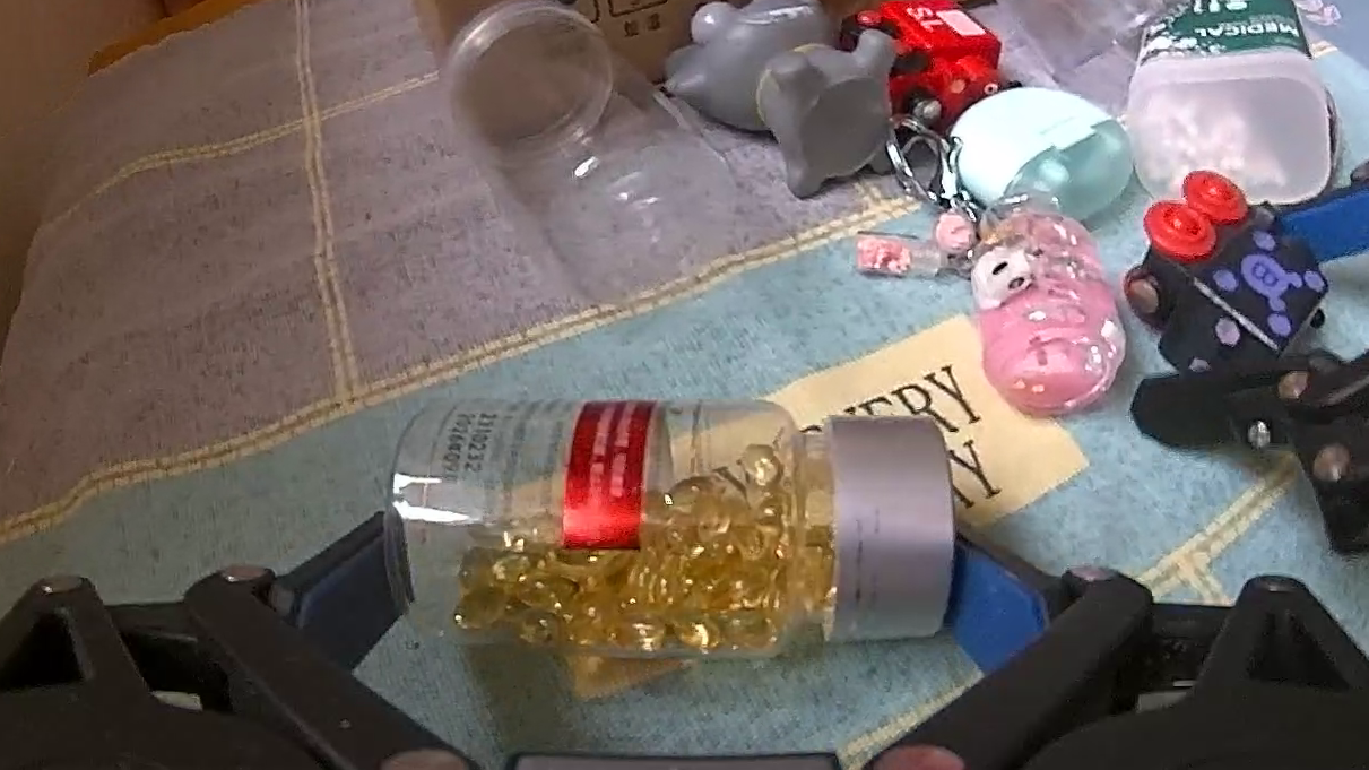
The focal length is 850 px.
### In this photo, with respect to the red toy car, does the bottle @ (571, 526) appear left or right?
left

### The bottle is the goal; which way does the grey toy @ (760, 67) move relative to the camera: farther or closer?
closer

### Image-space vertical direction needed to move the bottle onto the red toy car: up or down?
up

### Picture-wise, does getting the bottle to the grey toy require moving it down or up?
up

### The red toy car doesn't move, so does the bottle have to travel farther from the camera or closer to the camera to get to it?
farther

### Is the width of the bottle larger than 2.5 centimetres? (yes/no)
yes

